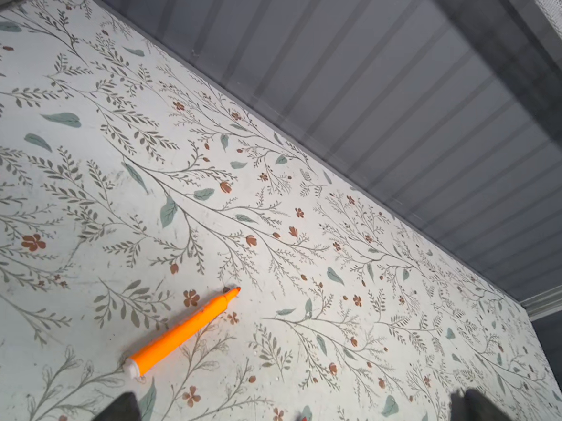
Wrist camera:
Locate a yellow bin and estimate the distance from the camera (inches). Not in frame.
Which would the camera see as farther away: point [60, 127] or point [462, 310]? Point [462, 310].
